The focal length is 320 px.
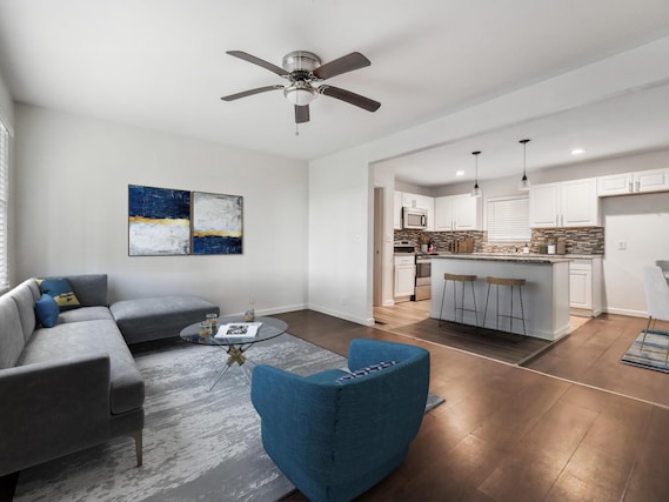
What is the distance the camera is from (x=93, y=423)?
1.57m

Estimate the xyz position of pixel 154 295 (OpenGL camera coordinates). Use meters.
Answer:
(-2.41, -0.60, -4.14)

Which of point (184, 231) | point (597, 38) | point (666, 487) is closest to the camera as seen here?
point (666, 487)

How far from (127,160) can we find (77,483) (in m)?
3.57

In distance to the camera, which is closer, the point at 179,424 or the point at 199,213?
the point at 179,424

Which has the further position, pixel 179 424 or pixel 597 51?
pixel 597 51

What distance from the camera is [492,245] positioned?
7131 mm

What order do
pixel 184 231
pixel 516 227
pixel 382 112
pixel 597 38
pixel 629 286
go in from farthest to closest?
pixel 516 227 → pixel 629 286 → pixel 184 231 → pixel 382 112 → pixel 597 38

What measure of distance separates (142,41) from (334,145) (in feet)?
9.38

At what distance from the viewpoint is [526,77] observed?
284 cm

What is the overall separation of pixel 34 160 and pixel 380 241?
5141 millimetres

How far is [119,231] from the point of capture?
12.7 ft

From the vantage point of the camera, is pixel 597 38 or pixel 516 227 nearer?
pixel 597 38

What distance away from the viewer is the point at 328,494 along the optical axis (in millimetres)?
1377

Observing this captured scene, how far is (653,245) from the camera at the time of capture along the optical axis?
16.9 feet

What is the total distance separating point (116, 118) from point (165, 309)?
239 cm

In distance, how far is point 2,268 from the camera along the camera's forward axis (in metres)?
2.87

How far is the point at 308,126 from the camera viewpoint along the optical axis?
3.99 m

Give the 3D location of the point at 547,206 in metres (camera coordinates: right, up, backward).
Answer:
(3.90, 0.82, -5.98)

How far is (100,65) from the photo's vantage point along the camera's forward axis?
2.61 metres

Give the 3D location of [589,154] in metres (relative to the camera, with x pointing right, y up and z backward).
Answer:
(4.05, 1.54, -5.20)

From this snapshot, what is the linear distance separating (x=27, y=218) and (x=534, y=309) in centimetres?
605

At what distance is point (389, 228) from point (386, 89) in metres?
3.39
